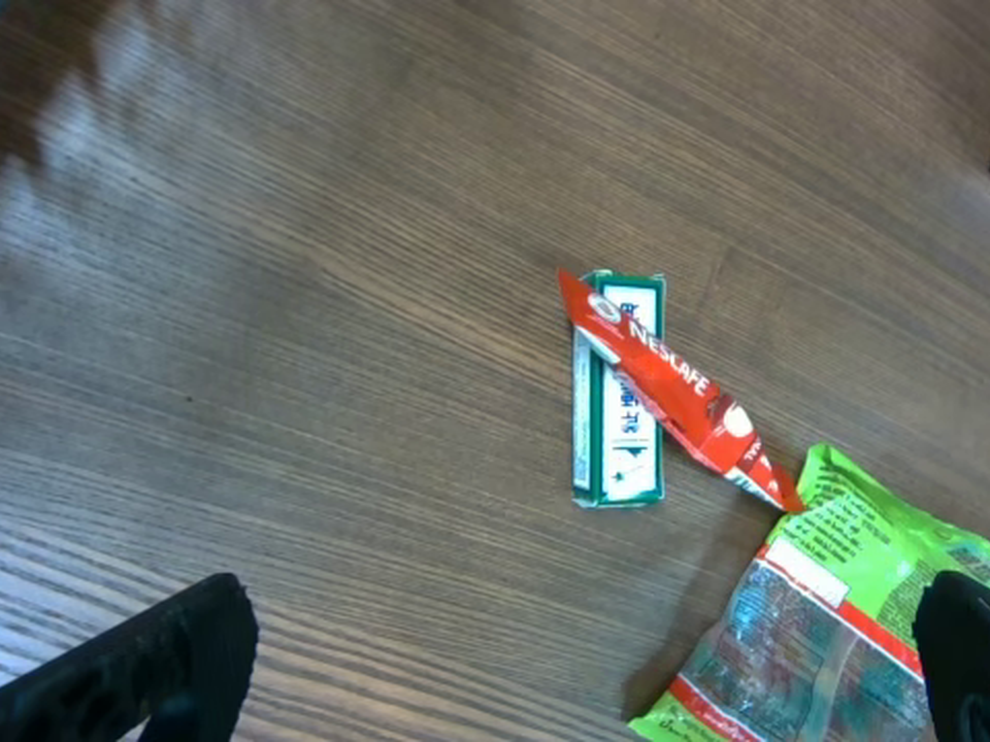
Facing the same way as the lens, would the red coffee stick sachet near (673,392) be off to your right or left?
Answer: right
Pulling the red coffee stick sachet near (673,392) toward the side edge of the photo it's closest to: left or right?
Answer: right
